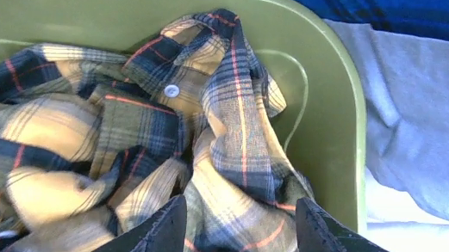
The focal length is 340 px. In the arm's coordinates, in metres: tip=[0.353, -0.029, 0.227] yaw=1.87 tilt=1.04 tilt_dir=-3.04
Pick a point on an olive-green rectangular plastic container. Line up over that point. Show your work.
Olive-green rectangular plastic container: at (103, 3)
Spot straight below the gripper: (203, 207)
Offset right in the image ≈ -0.069 m
Offset up in the image ≈ 0.128 m
Image right, in the arm's axes = (cos(yaw), sin(yaw)) = (cos(1.87), sin(1.87)) = (-0.295, 0.956)
Image up, in the arm's axes = (-sin(yaw), cos(yaw)) = (-0.956, -0.295)
Move = offset right × image right + offset up × image up = -0.069 × (-0.295, 0.956) + 0.128 × (-0.956, -0.295) = (-0.102, -0.104) m
Target = tip + move = (0.353, -0.029) + (-0.102, -0.104) = (0.251, -0.133) m
Distance to move = √((-0.102)² + (-0.104)²) = 0.146 m
Already lined up (within 0.02 m)? 0.146 ≥ 0.02, so no
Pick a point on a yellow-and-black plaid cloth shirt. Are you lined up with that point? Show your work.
Yellow-and-black plaid cloth shirt: at (78, 143)
Spot straight below the gripper: (203, 207)
Offset right in the image ≈ -0.083 m
Offset up in the image ≈ 0.042 m
Image right, in the arm's axes = (cos(yaw), sin(yaw)) = (cos(1.87), sin(1.87)) = (-0.295, 0.956)
Image up, in the arm's axes = (-sin(yaw), cos(yaw)) = (-0.956, -0.295)
Move = offset right × image right + offset up × image up = -0.083 × (-0.295, 0.956) + 0.042 × (-0.956, -0.295) = (-0.016, -0.092) m
Target = tip + move = (0.353, -0.029) + (-0.016, -0.092) = (0.337, -0.121) m
Distance to move = √((-0.016)² + (-0.092)²) = 0.093 m
Lined up (within 0.02 m)? 0.093 ≥ 0.02, so no
